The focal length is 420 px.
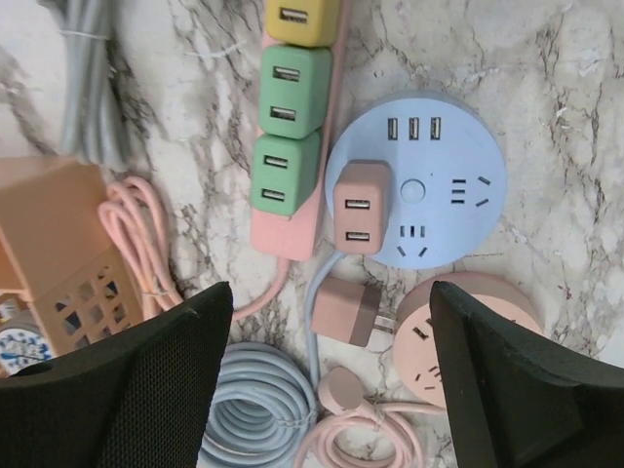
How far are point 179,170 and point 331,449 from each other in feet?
0.922

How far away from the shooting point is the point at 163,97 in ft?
0.962

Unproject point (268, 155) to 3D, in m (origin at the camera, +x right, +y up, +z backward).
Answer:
(-0.021, 0.039, -0.214)

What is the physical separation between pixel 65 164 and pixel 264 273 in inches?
6.16

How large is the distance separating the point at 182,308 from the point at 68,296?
232 millimetres

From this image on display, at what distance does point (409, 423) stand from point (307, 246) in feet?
0.671

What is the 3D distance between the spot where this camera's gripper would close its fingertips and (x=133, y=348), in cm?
7.3

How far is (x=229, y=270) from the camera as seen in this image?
0.343 meters

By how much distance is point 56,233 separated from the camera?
293mm

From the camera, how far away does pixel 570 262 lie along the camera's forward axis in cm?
27.3

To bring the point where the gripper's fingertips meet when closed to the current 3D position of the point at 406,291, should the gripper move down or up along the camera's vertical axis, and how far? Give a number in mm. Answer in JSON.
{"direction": "down", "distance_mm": 23}

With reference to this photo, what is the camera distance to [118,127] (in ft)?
0.955

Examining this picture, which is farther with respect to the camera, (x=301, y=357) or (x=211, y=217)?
(x=301, y=357)

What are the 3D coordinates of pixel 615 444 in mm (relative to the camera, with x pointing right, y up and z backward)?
(39, -27, -50)

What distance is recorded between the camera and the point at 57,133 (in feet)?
1.067

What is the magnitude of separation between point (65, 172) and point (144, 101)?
0.236ft

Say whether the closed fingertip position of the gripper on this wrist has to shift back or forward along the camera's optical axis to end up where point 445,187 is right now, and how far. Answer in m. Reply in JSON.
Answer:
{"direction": "forward", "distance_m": 0.095}

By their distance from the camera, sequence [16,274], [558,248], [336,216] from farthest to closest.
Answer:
1. [16,274]
2. [558,248]
3. [336,216]

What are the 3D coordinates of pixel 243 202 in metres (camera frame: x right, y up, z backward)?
(-0.049, 0.023, -0.313)

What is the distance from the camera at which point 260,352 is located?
0.347 metres

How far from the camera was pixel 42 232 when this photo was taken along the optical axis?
0.284 metres

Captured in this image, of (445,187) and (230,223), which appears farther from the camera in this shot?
(230,223)

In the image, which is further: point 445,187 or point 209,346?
point 445,187

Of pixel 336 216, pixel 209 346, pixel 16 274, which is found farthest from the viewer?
pixel 16 274

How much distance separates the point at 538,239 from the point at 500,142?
0.239 ft

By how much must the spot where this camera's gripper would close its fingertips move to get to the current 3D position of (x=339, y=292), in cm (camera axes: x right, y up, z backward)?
(1.3, -2.2, -15.4)

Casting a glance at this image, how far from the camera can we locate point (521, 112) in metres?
0.242
